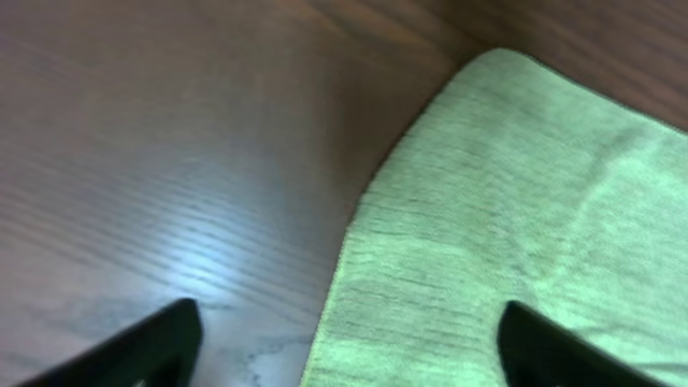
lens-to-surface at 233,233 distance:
21.7 cm
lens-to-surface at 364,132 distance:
21.5 cm
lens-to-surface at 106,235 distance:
21.0 cm
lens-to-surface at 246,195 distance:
21.4 cm
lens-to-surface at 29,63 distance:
19.3 cm
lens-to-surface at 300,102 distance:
20.9 cm
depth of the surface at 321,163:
21.5 cm
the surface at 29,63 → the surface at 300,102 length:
15.2 cm
